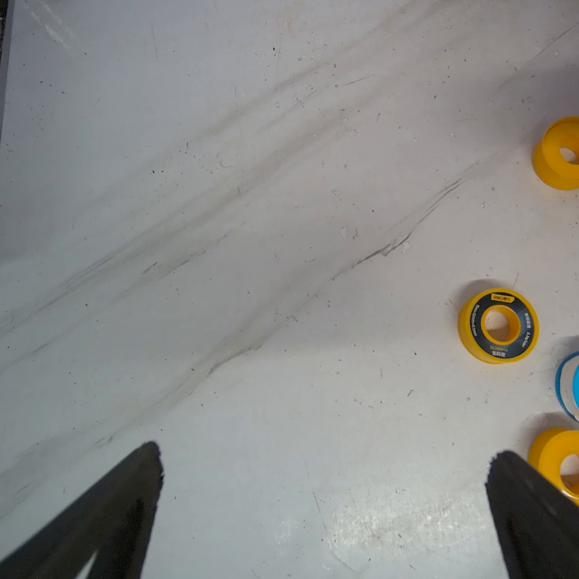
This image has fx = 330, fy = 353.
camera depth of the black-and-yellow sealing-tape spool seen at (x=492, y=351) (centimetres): 24.5
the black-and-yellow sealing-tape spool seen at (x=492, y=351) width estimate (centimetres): 5.9
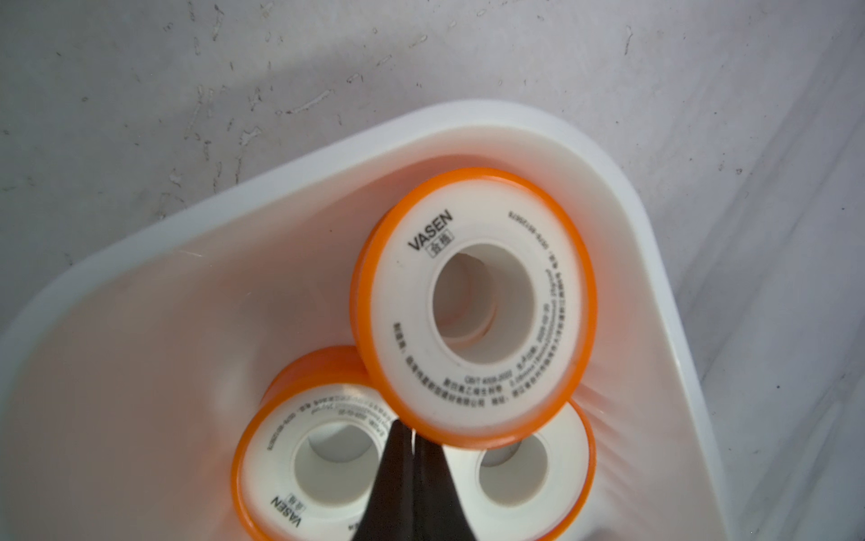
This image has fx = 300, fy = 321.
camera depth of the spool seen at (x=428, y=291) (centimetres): 8.1
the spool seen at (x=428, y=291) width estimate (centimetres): 6.9
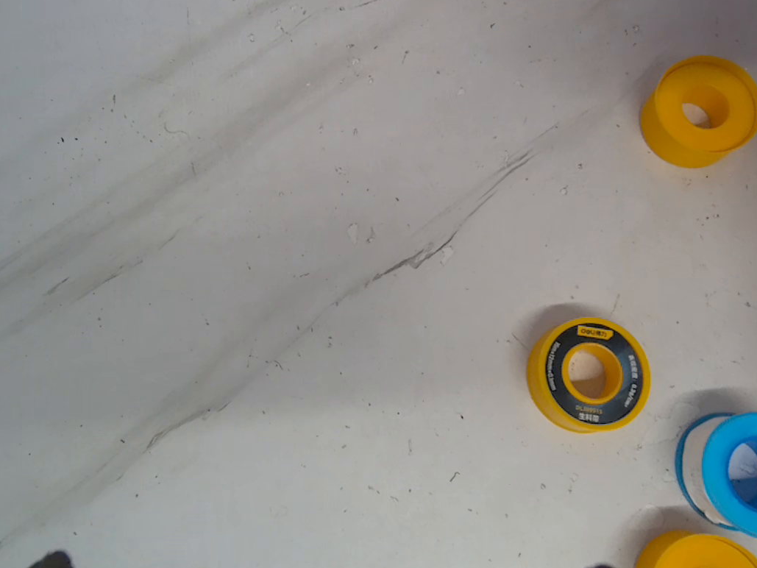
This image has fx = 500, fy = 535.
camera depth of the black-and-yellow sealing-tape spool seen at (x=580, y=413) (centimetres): 24.6
